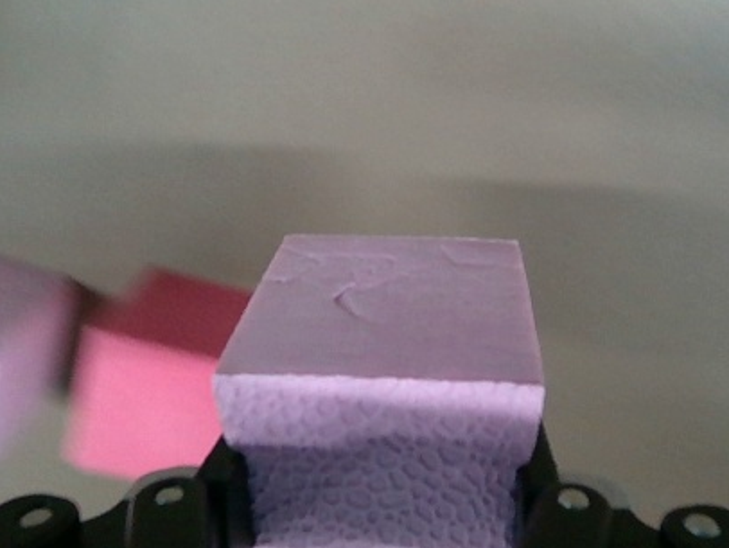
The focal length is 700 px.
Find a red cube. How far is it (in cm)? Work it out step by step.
Location: (148, 376)
Edges: (128, 477), (174, 274)
Apparent size = √((174 − 128)² + (477 − 274)²) = 208 px
Physical size ≈ 8.0 cm
Distance from the camera = focal length × physical size / apparent size = 700 × 8.0 / 208 = 26.9 cm
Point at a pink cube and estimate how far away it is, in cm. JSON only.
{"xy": [385, 394], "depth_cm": 12.7}
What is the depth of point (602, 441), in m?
0.336
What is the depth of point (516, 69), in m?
0.282
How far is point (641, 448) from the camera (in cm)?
33.8
